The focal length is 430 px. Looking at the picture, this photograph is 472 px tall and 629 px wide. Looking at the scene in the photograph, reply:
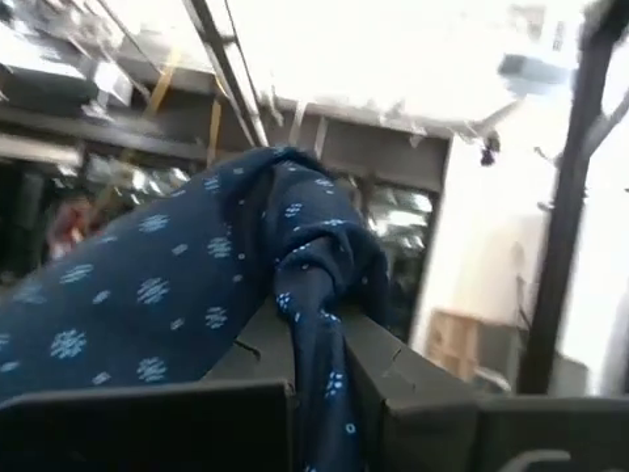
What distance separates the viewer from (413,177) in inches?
203.84

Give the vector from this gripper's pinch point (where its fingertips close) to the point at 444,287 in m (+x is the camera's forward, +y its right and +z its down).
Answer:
(4.877, 1.475, 0.573)

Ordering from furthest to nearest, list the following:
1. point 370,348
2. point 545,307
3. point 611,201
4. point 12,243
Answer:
point 12,243
point 611,201
point 545,307
point 370,348

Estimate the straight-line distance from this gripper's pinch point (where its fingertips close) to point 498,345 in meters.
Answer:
3.626

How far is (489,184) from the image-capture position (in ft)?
16.177

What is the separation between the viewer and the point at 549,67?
8.730 ft

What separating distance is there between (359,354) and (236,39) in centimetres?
224.7

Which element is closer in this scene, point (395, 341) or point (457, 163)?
point (395, 341)

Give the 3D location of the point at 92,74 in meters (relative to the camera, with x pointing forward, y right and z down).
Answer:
(4.157, -2.278, -1.661)

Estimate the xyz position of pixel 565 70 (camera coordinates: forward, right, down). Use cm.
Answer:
(266.5, 149.3, -99.2)

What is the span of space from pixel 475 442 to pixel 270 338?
0.044m

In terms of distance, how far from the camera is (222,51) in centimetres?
214.7

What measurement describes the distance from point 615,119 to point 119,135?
5.115 m

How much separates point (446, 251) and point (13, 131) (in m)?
5.169

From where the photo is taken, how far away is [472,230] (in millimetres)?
4952

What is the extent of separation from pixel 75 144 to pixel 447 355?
5.007m

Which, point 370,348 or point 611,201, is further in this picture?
point 611,201

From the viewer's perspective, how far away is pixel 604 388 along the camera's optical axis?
404.5 centimetres

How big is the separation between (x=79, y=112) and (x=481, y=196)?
4.724 metres

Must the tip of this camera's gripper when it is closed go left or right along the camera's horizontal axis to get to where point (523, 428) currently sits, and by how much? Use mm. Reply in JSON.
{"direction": "right", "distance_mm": 17}

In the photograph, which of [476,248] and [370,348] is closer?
[370,348]

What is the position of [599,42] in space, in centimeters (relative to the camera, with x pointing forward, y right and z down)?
(62.4, 39.4, -26.9)

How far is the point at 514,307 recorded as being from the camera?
4870mm

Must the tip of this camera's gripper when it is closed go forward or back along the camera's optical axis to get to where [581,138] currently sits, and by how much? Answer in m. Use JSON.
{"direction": "forward", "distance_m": 0.511}

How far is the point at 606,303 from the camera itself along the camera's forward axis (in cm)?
383.8

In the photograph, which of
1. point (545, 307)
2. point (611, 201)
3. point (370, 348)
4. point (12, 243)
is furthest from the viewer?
point (12, 243)

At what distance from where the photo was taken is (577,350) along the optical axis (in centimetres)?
383.6
